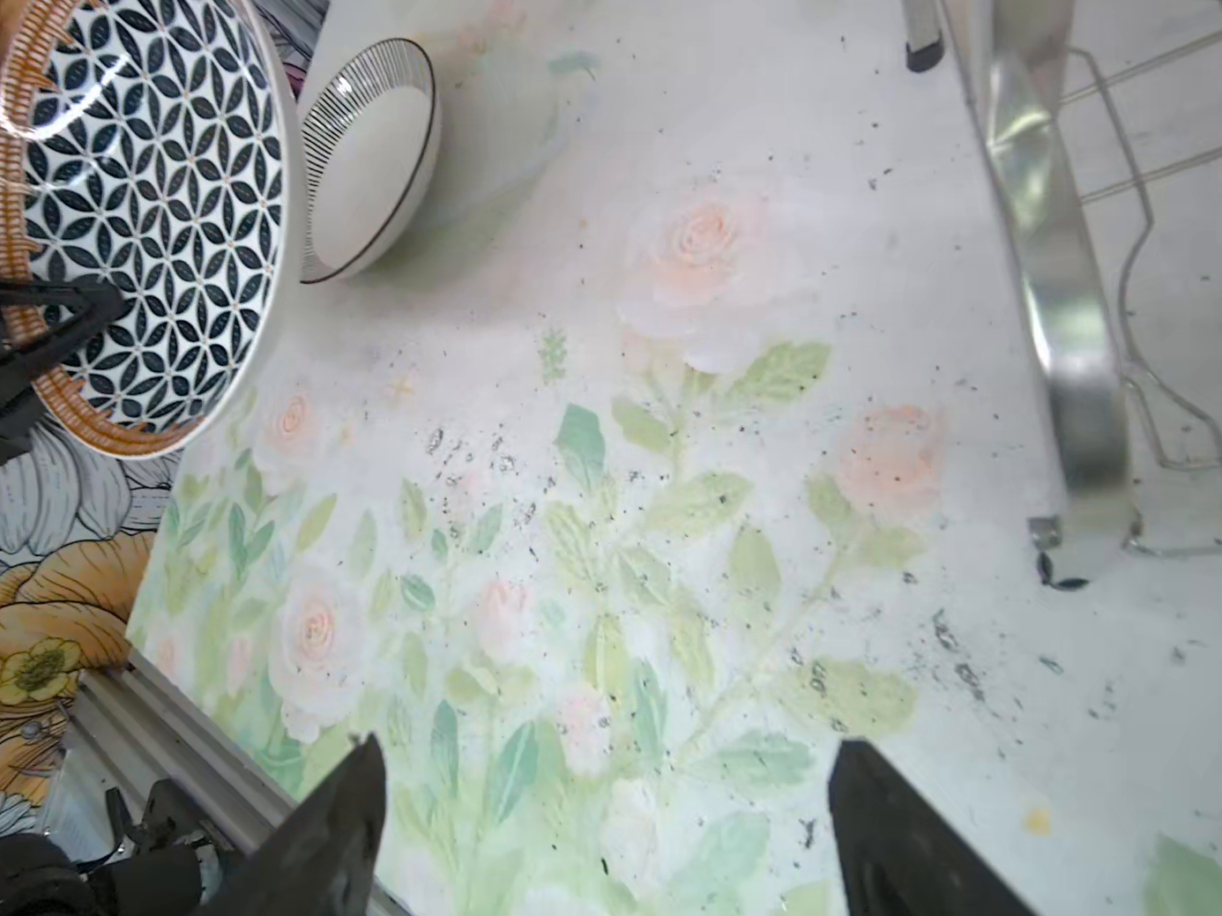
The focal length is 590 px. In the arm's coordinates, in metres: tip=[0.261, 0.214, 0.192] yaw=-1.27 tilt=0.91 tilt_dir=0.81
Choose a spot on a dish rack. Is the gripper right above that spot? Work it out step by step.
Dish rack: pixel (1210, 40)
Going straight down, the gripper lands at: (840, 684)
Gap right in the image ≈ 0.158 m
Gap up in the image ≈ 0.217 m
Image right, in the arm's axes = (cos(yaw), sin(yaw)) = (cos(-1.27), sin(-1.27)) = (0.296, -0.955)
Image up, in the arm's axes = (-sin(yaw), cos(yaw)) = (0.955, 0.296)
Move = gap right × image right + gap up × image up = 0.158 × (0.296, -0.955) + 0.217 × (0.955, 0.296) = (0.254, -0.087) m
New position = tip + move = (0.261, 0.214) + (0.254, -0.087) = (0.515, 0.127) m
Length of the move = √(0.254² + (-0.087)²) = 0.268 m
Lined up (within 0.02 m)? 0.268 ≥ 0.02, so no
